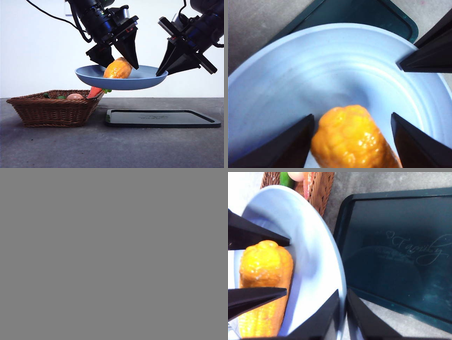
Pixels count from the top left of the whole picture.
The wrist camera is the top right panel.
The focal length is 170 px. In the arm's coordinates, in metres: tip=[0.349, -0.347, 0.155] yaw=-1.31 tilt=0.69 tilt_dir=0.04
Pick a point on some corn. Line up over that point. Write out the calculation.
Corn: pixel (350, 137)
Going straight down, the gripper lands at: (354, 118)
Gap right in the image: about -0.007 m
Gap up in the image: about -0.012 m
Image right, in the arm's axes = (cos(yaw), sin(yaw)) = (cos(-1.31), sin(-1.31)) = (0.258, -0.966)
Image up, in the arm's axes = (-sin(yaw), cos(yaw)) = (0.966, 0.258)
Move = gap right * image right + gap up * image up = -0.007 * (0.258, -0.966) + (-0.012) * (0.966, 0.258) = (-0.013, 0.004) m
New position = tip + move = (0.349, -0.347) + (-0.013, 0.004) = (0.336, -0.343) m
Length of the move = sqrt((-0.013)^2 + 0.004^2) = 0.014 m
Lined up before the move (within 0.02 m)? 0.014 < 0.02, so yes
